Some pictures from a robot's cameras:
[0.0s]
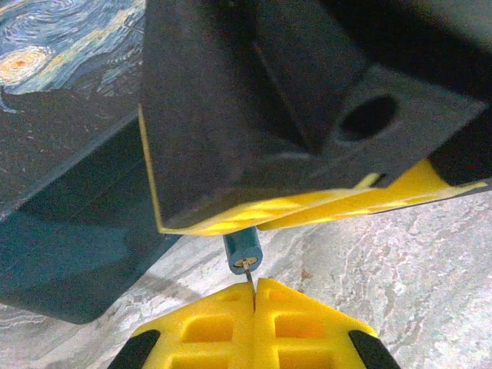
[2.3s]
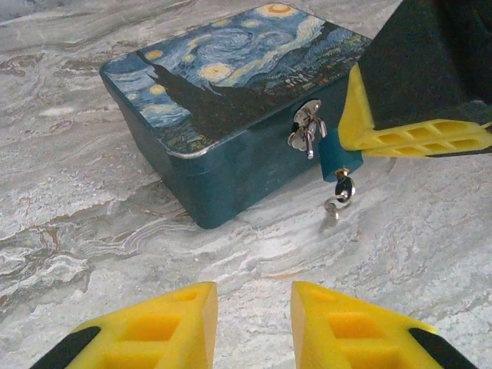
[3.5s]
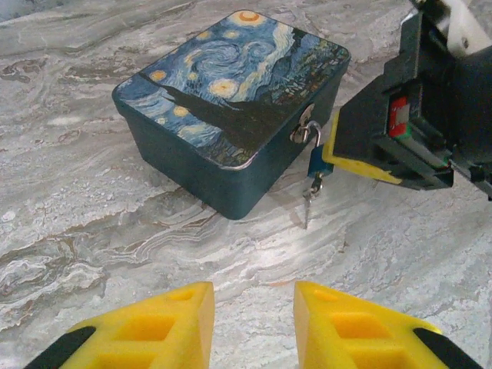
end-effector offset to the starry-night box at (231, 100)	0.02 metres to the left, then 0.03 metres up, then 0.16 metres forward
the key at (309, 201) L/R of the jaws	right
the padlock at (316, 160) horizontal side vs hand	right
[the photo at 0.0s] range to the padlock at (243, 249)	0.10 metres
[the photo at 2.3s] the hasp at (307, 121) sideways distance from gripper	0.03 metres to the right
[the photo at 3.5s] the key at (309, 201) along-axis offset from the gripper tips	0.16 metres
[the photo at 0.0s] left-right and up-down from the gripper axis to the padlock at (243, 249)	0.00 metres to the left, then 0.01 metres up
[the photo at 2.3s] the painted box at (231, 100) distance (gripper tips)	0.13 metres
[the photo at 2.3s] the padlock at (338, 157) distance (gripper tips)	0.09 metres
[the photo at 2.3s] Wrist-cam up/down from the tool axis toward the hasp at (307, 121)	up
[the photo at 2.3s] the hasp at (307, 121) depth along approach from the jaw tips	0.12 metres
